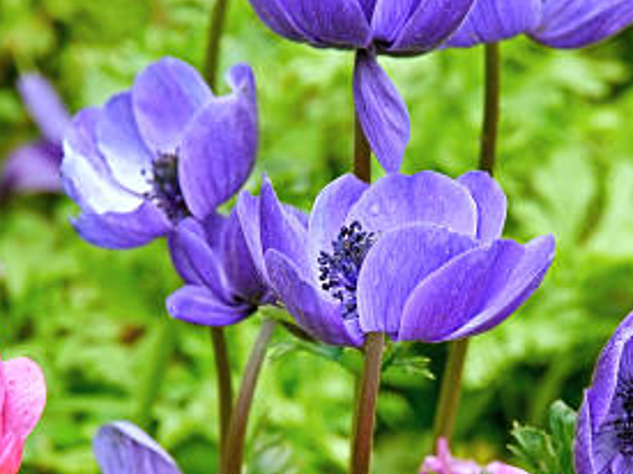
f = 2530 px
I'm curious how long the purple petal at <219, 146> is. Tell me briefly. Around 36 millimeters long.
